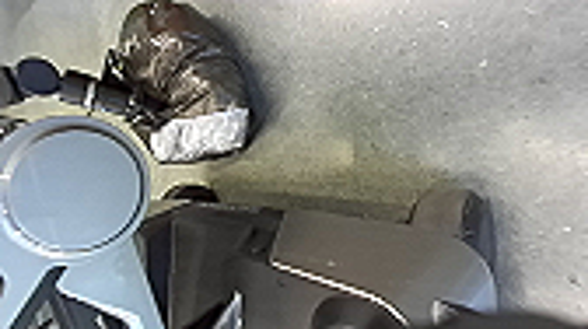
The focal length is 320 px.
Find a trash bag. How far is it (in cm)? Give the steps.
Position in the image: (176, 57)
Edge pixels: (145, 93), (234, 60)
Apparent size = √((234 - 145)² + (93 - 60)²) = 95 px
Real size ≈ 16.5 cm
Depth = focal length · real size / apparent size = 320 · 16.5 / 95 = 55.6 cm
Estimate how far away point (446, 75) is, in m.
0.416
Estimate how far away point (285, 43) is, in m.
0.565
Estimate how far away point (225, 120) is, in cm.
55.6
